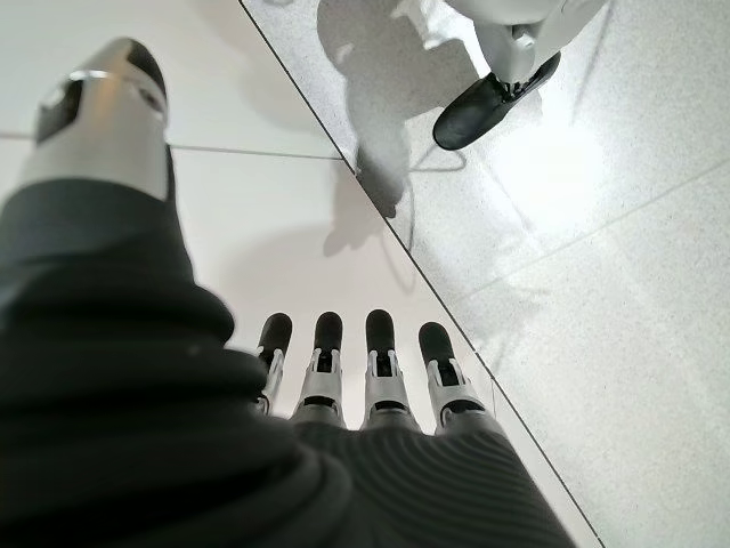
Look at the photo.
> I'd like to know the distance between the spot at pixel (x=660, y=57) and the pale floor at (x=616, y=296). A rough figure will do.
0.33 metres
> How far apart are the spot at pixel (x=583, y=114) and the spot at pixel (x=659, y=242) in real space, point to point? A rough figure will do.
0.21 metres
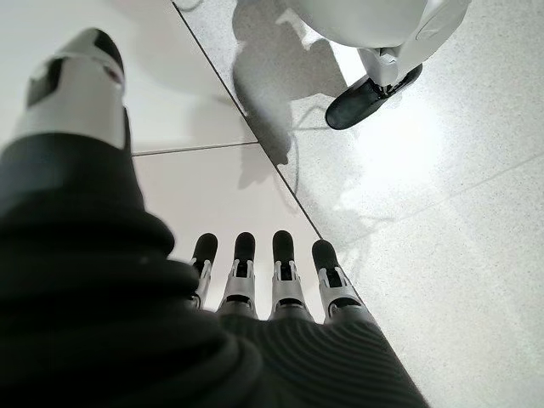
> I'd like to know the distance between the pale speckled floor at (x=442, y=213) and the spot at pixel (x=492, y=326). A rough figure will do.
0.27 metres
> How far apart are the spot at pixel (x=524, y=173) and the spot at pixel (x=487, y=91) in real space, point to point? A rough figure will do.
0.17 metres
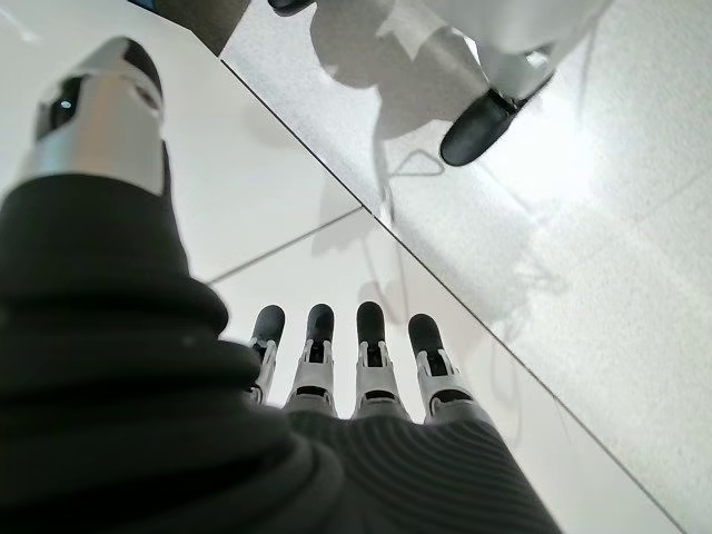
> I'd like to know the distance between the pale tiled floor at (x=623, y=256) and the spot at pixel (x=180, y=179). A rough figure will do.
0.62 metres
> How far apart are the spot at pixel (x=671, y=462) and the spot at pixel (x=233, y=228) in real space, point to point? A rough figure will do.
0.79 metres
